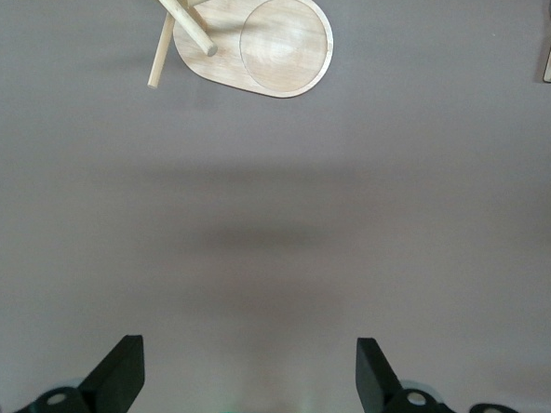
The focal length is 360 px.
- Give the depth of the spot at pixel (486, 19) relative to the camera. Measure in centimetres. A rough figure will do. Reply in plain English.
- The distance between the lens and the spot at pixel (486, 19) is 49 cm.
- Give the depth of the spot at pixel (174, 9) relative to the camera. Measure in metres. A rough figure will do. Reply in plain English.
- Measured from the camera, the spot at pixel (174, 9) is 0.25 m away.
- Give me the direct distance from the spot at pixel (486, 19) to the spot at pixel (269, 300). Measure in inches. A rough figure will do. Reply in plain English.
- A string stretched from the spot at pixel (486, 19) to the spot at pixel (269, 300) would measure 21 in.
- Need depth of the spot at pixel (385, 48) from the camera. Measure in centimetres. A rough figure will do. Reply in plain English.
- Seen from the camera, the spot at pixel (385, 48) lies at a depth of 50 cm.
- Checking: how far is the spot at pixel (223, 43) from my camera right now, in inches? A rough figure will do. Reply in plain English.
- In this image, the depth of the spot at pixel (223, 43) is roughly 19 in.
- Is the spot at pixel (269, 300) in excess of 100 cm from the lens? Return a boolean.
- false
